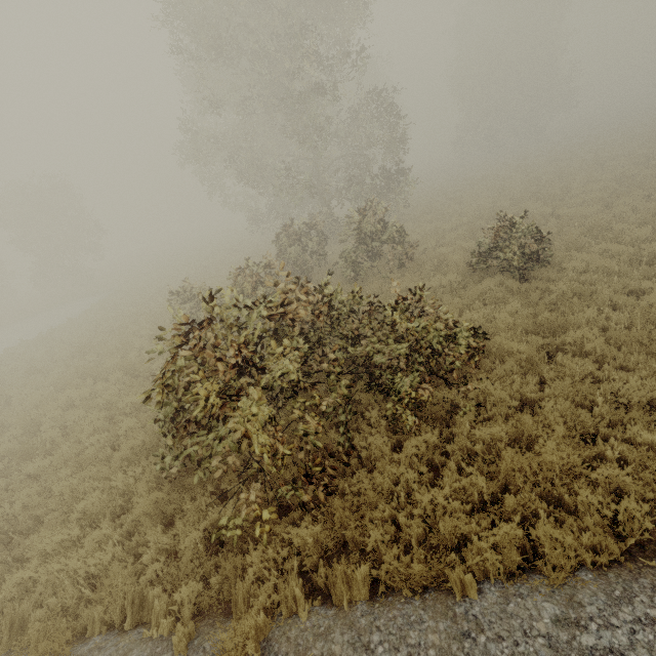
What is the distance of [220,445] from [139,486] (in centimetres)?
318

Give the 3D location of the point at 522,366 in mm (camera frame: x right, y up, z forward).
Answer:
(3944, -780, 6660)

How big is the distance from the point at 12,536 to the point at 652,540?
10416 mm

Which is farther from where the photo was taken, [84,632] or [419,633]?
[84,632]

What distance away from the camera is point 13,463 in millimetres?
8273

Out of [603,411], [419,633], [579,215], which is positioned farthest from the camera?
[579,215]

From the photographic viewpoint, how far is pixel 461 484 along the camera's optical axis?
4730mm

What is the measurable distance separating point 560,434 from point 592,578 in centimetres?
177

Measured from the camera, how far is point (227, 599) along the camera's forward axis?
4.49 metres

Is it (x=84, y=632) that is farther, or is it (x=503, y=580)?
(x=84, y=632)

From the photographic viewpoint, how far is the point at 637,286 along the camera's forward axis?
8.05 m

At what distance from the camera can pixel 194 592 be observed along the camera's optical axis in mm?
4383

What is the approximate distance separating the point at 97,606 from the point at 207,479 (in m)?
2.12

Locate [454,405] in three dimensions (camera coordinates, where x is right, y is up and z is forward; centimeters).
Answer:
(234, -143, 605)

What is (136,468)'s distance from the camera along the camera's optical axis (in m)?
7.04

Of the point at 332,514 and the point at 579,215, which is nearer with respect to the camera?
the point at 332,514

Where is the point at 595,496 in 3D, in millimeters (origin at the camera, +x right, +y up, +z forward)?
(3476, -2195, 4270)

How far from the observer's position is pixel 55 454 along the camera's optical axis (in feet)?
25.3

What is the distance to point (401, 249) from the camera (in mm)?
12938

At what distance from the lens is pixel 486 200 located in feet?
64.8

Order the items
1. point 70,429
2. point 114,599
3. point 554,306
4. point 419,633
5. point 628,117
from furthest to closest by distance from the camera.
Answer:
point 628,117 → point 70,429 → point 554,306 → point 114,599 → point 419,633

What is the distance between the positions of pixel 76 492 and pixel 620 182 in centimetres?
2361
